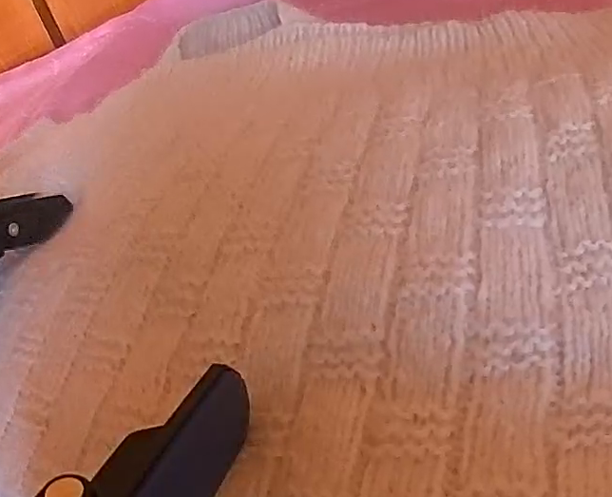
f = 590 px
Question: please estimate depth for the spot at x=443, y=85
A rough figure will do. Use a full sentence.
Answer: The distance between the lens and the spot at x=443, y=85 is 18 cm.

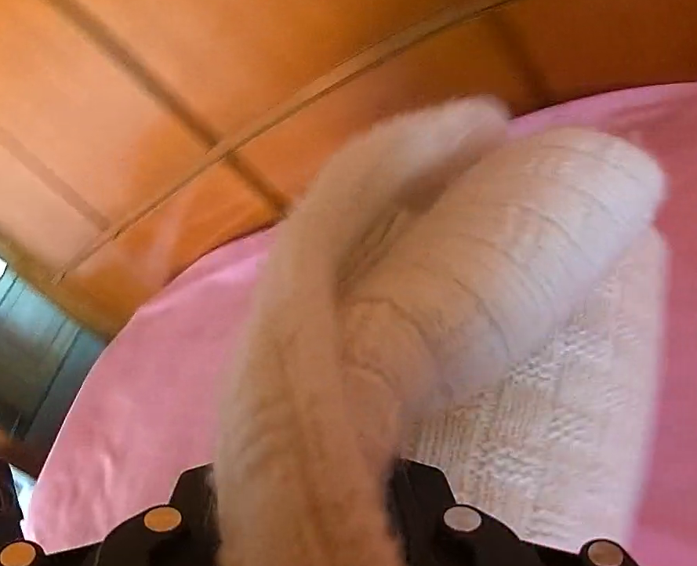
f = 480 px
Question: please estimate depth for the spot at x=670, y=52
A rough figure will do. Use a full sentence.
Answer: The distance between the lens and the spot at x=670, y=52 is 33 cm.

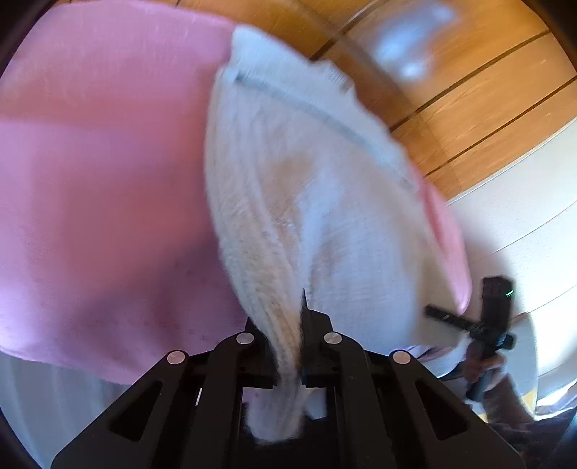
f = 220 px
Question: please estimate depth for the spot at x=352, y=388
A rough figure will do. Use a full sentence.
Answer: The distance between the lens and the spot at x=352, y=388 is 5 cm.

